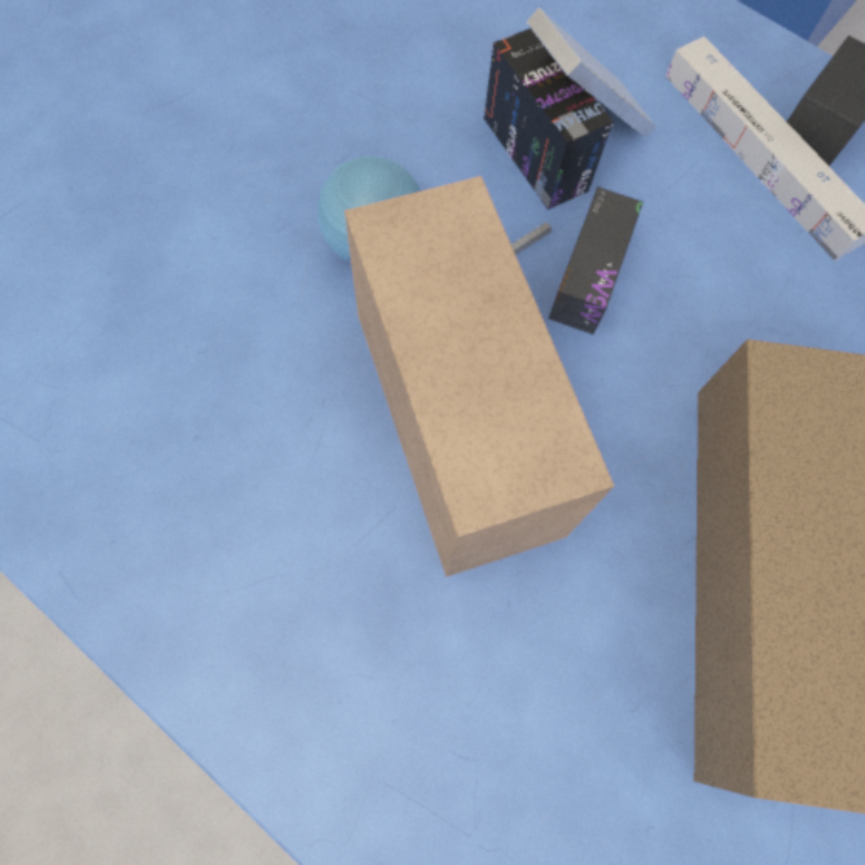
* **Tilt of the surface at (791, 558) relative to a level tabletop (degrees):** 0
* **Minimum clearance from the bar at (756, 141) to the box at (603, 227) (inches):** 4
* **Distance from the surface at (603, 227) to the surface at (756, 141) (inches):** 6
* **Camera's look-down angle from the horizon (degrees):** 70
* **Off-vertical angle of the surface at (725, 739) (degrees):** 0
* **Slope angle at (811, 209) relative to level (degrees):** 89
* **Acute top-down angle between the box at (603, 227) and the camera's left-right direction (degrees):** 69
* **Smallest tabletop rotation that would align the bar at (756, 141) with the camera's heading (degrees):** 36
